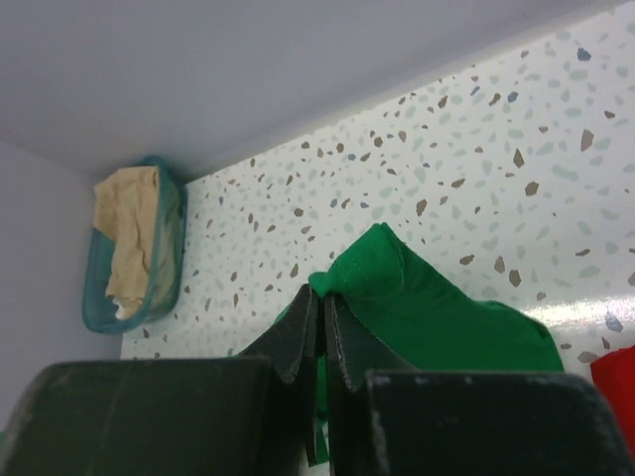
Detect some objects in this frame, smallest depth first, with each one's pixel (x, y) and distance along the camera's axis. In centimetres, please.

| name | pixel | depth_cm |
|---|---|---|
| teal plastic basket | [98, 310] | 83.2 |
| beige cloth | [125, 211] | 86.8 |

